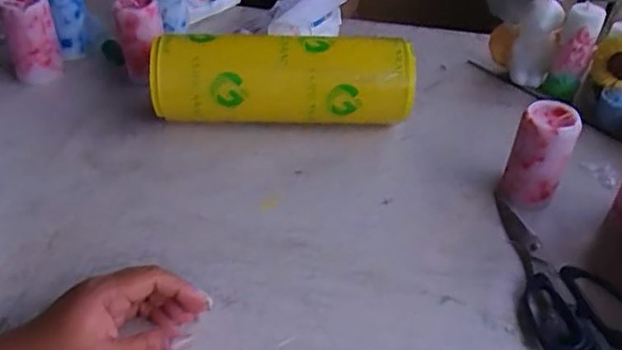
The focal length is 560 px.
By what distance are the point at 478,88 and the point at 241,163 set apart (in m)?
0.326

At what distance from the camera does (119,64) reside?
0.711 m

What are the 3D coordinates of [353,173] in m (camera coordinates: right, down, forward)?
(0.043, -0.001, 0.568)

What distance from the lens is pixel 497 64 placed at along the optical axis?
0.719 metres

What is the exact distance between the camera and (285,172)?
0.565 meters

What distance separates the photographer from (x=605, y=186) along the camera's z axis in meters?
0.561

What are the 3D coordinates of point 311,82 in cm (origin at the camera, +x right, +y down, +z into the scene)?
(0.0, -9.5, 57.3)

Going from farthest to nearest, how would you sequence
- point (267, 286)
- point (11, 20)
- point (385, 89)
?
1. point (11, 20)
2. point (385, 89)
3. point (267, 286)

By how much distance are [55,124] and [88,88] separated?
2.98 inches

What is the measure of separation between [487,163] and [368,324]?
25.4 cm

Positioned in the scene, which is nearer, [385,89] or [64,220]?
[64,220]

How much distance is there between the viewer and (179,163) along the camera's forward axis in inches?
22.80

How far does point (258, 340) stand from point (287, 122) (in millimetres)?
263

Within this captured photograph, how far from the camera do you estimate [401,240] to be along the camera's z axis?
49.8cm

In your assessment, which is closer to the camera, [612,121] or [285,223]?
[285,223]

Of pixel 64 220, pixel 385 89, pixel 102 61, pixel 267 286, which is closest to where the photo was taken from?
pixel 267 286

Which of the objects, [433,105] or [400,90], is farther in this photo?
[433,105]

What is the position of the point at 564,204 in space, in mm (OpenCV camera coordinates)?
(250, 29, 542)

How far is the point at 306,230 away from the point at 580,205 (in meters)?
0.274

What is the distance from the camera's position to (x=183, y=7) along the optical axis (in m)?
0.706

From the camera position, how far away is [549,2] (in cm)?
63.9

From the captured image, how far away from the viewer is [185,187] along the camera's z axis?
55.4 centimetres

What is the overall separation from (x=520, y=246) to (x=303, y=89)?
262 mm
